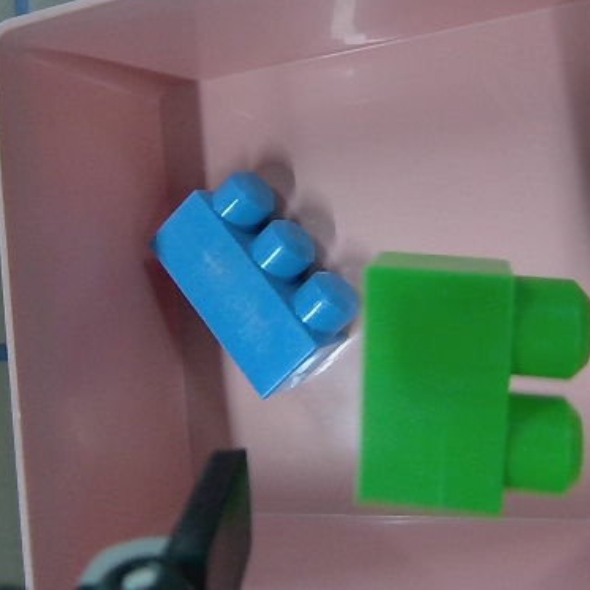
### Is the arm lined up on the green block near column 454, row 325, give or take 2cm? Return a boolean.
False

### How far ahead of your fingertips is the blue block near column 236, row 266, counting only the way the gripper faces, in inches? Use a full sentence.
The fingertips would come level with the blue block near column 236, row 266 after a forward move of 6.8in.

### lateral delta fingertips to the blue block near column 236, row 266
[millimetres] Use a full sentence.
Measured left/right from the fingertips, the blue block near column 236, row 266 sits 75mm to the left.

